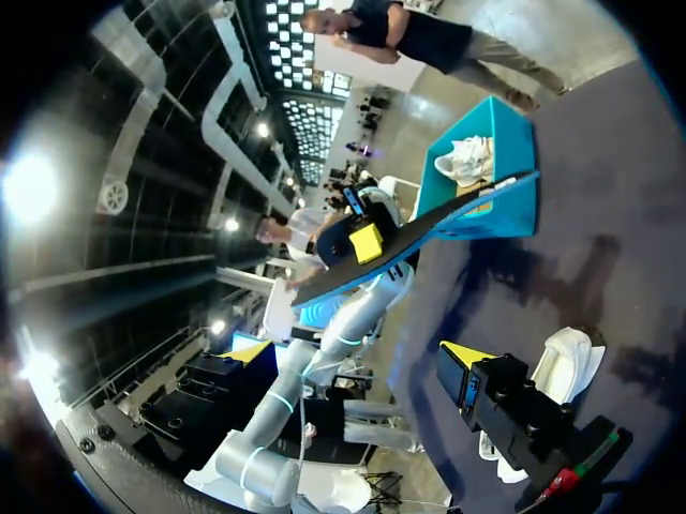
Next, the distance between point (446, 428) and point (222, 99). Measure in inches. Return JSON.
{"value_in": 248.5}
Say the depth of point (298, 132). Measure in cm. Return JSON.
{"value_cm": 654.9}
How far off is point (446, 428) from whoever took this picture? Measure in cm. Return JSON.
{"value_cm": 45.1}
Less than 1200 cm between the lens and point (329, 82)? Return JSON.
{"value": true}
